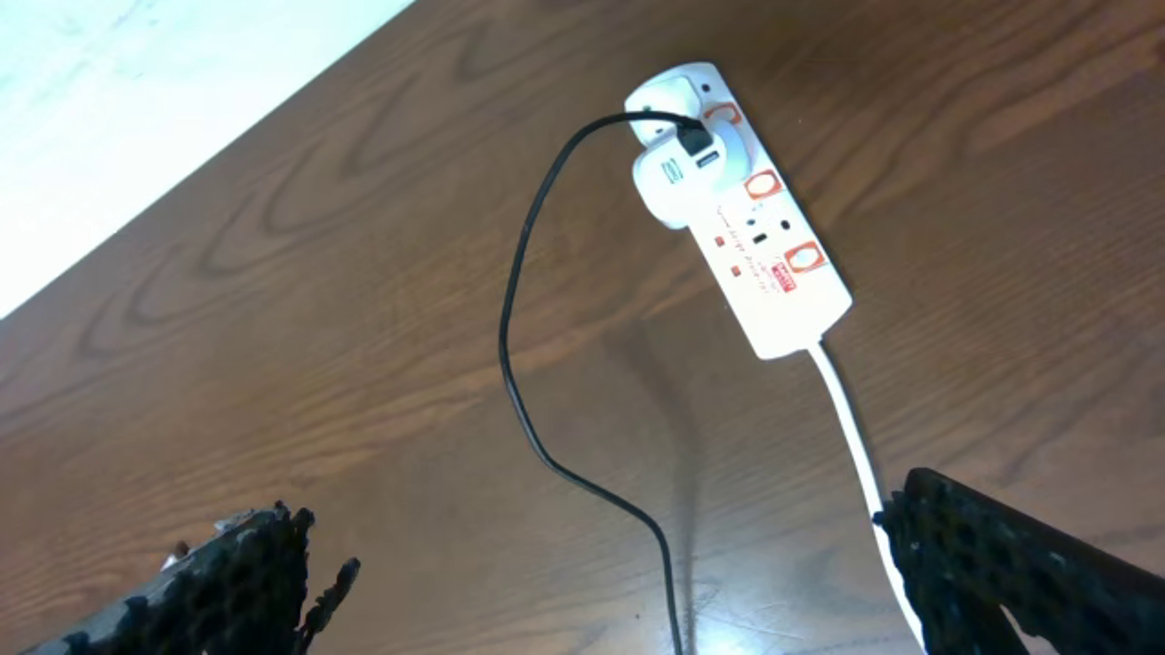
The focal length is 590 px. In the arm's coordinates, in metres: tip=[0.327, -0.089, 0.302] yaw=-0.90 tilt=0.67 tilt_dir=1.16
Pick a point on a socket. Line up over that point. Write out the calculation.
Socket: pixel (774, 273)
Going straight down, the gripper lands at: (749, 448)
Error right in the image ≈ 0.021 m
Error up in the image ≈ 0.108 m
Image right, in the arm's axes = (cos(yaw), sin(yaw)) = (cos(-0.90), sin(-0.90)) = (0.622, -0.783)
Image up, in the arm's axes = (-sin(yaw), cos(yaw)) = (0.783, 0.622)
Move = error right × image right + error up × image up = 0.021 × (0.622, -0.783) + 0.108 × (0.783, 0.622) = (0.098, 0.051) m
New position = tip + move = (0.327, -0.089) + (0.098, 0.051) = (0.425, -0.038) m
Distance to move = √(0.098² + 0.051²) = 0.110 m
Already lined up (within 0.02 m)? 0.110 ≥ 0.02, so no
